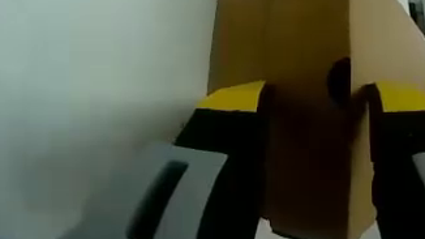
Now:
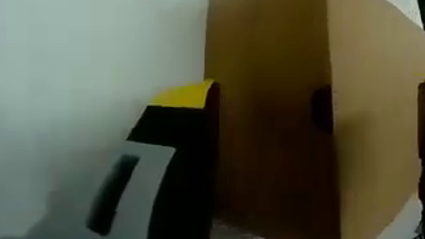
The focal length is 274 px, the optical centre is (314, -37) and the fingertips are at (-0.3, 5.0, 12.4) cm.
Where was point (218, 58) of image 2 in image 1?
[230, 37]
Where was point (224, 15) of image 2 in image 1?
out of view
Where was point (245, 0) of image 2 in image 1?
out of view
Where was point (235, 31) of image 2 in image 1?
[252, 10]
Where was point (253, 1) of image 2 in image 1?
out of view
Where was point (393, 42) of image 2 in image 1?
[397, 33]
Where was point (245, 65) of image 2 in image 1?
[258, 44]
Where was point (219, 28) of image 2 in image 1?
[233, 6]
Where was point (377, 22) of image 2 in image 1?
[386, 12]
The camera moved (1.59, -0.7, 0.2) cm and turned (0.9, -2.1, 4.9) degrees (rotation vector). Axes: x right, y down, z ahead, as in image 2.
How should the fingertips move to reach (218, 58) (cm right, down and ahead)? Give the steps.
Match in image 1: (230, 37)
Lens distortion: too large to triangulate
Depth by eye ≈ 14.6 cm
Right of the camera ≈ -5.6 cm
Down from the camera ≈ 5.5 cm
From the fingertips = (right, down, depth) − fingertips = (-5.6, 5.5, 14.6) − (-0.3, 5.0, 12.4) = (-5.3, 0.5, 2.2) cm
Is that point where the fingertips would close? no
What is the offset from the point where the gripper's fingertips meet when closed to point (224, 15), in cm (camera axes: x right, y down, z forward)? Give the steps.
Match in image 1: out of view, so can't triangulate
Depth by eye ≈ 15.8 cm
Right of the camera ≈ -5.5 cm
Down from the camera ≈ 3.1 cm
From the fingertips = (right, down, depth) − fingertips = (-5.5, 3.1, 15.8) − (-0.3, 5.0, 12.4) = (-5.2, -1.9, 3.4) cm
Is that point where the fingertips would close? no
